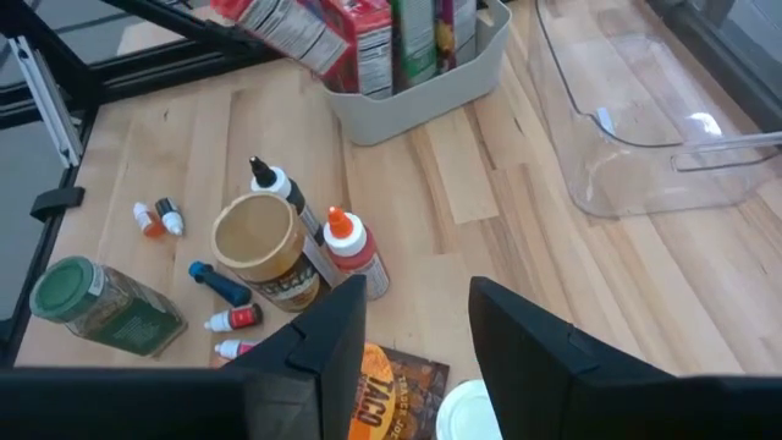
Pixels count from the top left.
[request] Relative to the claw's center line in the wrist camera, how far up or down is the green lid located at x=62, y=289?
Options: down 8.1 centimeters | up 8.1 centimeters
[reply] down 8.1 centimeters
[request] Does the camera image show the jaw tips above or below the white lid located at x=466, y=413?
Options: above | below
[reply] above
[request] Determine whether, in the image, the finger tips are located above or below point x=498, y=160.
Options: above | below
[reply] below
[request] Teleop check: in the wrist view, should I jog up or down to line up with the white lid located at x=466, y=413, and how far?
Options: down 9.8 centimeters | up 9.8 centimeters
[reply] down 9.8 centimeters
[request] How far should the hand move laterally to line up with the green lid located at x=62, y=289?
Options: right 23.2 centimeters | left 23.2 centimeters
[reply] left 23.2 centimeters
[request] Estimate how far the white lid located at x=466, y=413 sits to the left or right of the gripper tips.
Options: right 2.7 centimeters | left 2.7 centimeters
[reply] right 2.7 centimeters
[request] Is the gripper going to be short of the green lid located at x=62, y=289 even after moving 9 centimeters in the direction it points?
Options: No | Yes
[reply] Yes
